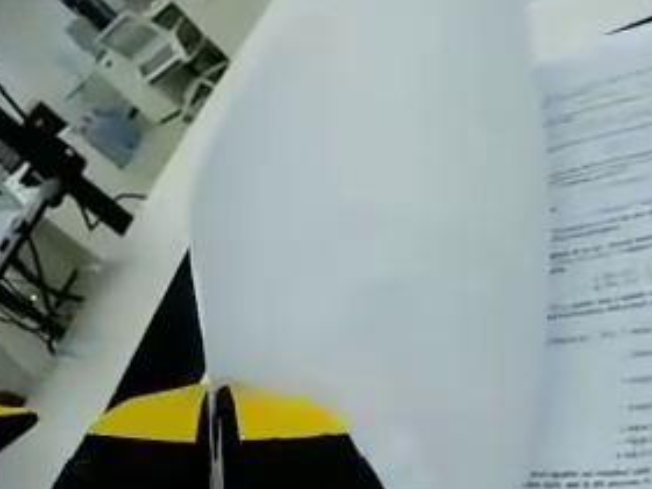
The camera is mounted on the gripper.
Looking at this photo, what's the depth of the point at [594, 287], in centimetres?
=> About 17.7 cm.
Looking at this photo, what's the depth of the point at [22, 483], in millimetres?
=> Somewhere near 355 mm.
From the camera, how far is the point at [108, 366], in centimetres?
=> Estimated at 39.6 cm.
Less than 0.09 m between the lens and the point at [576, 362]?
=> no
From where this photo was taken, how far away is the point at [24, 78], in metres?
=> 3.483 m or so.
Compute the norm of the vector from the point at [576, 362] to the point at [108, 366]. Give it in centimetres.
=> roughly 37.1 cm
